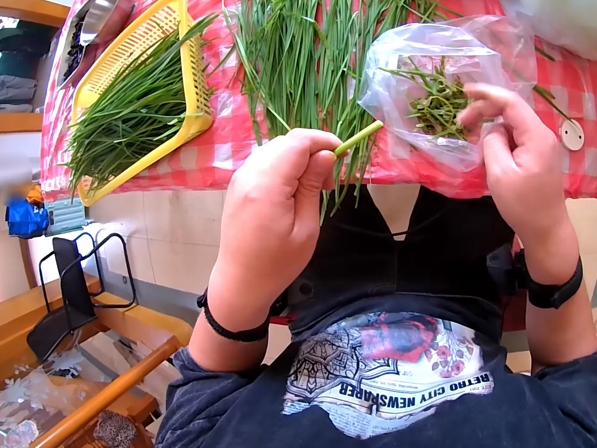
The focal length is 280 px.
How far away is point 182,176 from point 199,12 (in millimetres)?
276

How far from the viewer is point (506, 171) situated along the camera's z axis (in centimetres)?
17.2

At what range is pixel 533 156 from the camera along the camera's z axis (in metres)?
0.149

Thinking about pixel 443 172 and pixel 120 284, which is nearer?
pixel 443 172

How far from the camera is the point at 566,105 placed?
200 mm

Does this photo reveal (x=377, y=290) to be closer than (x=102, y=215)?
Yes

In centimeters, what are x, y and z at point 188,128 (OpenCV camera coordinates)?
(-12.8, -10.6, 28.9)

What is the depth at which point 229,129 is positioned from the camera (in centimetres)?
35.5

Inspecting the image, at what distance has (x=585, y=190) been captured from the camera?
0.211 metres

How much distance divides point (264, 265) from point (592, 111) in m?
0.427

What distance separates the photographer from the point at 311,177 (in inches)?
7.43

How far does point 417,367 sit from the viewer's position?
26.3 cm

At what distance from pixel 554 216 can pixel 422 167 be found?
0.157 m

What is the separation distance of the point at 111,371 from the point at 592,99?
3597 mm

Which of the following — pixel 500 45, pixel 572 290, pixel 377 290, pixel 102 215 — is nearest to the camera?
pixel 572 290

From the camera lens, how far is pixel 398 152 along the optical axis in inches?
11.34

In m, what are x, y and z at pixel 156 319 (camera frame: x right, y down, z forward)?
(-0.844, 0.544, 1.418)

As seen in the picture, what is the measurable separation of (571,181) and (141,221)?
5.968 ft

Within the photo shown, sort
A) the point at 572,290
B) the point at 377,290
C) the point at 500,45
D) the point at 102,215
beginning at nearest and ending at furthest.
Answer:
the point at 572,290 < the point at 500,45 < the point at 377,290 < the point at 102,215

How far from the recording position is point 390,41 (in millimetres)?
222

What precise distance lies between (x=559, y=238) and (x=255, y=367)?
1.161 feet

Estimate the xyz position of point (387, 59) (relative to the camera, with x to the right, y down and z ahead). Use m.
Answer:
(0.089, -0.178, 0.252)
